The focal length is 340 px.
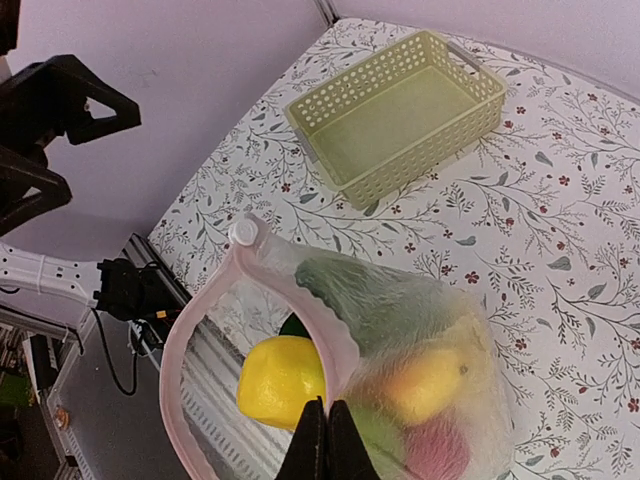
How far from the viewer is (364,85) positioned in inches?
21.60

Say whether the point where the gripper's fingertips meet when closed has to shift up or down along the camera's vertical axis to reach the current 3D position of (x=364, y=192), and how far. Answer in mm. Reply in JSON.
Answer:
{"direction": "up", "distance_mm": 115}

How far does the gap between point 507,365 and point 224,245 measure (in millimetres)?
469

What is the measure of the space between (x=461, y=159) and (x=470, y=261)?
6.23 inches

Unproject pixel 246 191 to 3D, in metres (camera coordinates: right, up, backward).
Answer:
(-0.135, 0.084, -0.601)

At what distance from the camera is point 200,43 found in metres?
0.589

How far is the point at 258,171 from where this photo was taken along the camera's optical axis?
0.611 m

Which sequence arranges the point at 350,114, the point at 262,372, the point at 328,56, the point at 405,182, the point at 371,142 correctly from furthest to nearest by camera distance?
1. the point at 328,56
2. the point at 350,114
3. the point at 371,142
4. the point at 405,182
5. the point at 262,372

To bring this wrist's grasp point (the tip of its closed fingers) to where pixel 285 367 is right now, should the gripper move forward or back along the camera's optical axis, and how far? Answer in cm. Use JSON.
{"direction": "forward", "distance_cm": 8.2}

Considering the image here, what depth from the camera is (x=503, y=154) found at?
0.444m

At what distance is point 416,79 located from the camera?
1.824ft

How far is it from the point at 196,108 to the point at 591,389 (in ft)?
2.726

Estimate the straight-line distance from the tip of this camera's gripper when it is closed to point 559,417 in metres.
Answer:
0.371

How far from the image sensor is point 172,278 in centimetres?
59.3

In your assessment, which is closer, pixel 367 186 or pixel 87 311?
pixel 367 186

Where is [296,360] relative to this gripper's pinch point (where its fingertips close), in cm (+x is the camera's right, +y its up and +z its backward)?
(-1.5, -1.4, -8.4)

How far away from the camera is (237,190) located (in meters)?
0.612

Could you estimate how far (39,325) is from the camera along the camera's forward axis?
559 millimetres

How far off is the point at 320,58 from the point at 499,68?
0.383 metres

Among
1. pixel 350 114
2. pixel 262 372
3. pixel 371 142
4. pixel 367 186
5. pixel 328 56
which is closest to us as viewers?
pixel 262 372

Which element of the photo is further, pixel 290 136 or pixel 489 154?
pixel 290 136

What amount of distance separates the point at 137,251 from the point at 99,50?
41.8 cm

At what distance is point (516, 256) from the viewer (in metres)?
0.385

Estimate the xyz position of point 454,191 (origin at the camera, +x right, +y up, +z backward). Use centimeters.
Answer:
(18.7, 6.6, -45.4)

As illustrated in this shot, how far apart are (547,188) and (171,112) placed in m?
0.688

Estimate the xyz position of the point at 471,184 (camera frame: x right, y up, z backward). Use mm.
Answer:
(212, 76, -447)
